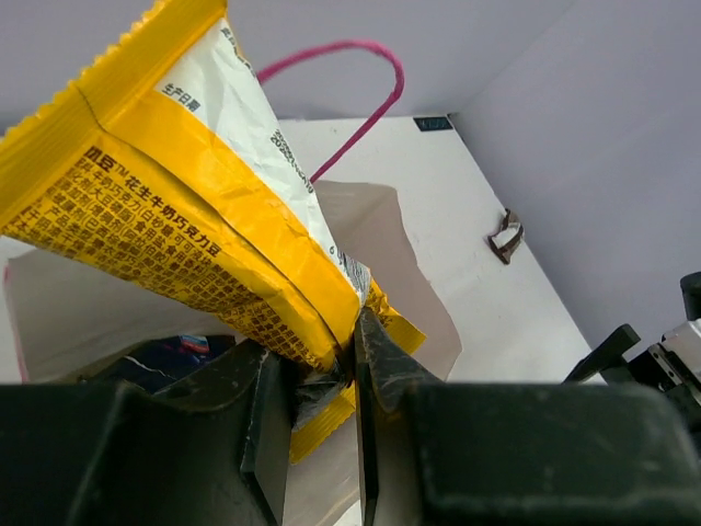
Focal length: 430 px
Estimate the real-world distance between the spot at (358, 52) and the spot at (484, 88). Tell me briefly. ~39.1 centimeters
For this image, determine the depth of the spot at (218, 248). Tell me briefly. Looks like 8.6 centimeters.
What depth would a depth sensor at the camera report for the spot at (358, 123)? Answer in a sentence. The camera is 72.4 centimeters from the spot at (358, 123).
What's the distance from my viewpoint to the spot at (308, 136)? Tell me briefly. Close to 64.7 centimeters.
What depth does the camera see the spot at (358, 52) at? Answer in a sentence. It's roughly 58.0 centimeters from the lens.
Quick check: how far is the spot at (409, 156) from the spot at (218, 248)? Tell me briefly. Just about 71.0 centimeters.
